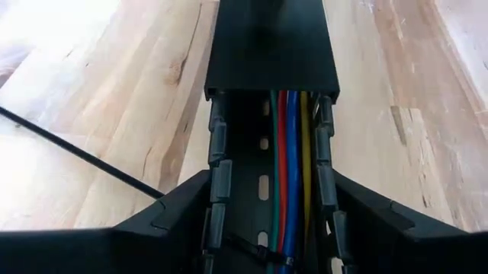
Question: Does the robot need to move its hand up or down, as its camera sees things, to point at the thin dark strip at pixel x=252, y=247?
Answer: Down.

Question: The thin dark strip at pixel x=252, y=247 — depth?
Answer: 0.088 m.

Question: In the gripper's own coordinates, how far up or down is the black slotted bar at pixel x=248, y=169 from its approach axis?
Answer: Up 0.009 m.

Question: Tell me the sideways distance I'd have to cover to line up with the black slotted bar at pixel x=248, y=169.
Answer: Left 0.009 m.

